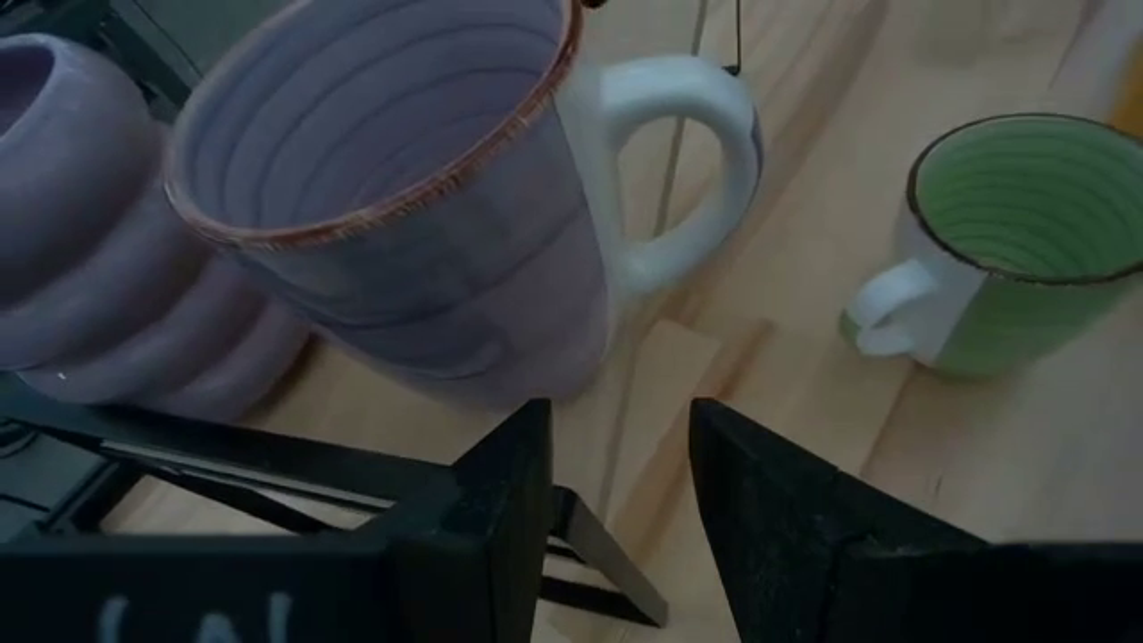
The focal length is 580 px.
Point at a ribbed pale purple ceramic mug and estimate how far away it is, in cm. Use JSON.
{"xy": [402, 131], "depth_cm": 15.1}
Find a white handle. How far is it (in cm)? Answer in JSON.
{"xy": [902, 284], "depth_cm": 23.1}
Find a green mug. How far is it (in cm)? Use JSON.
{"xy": [1022, 217], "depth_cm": 25.7}
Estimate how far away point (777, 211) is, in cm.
37.2
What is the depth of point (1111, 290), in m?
0.20
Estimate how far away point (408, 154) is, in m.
0.15
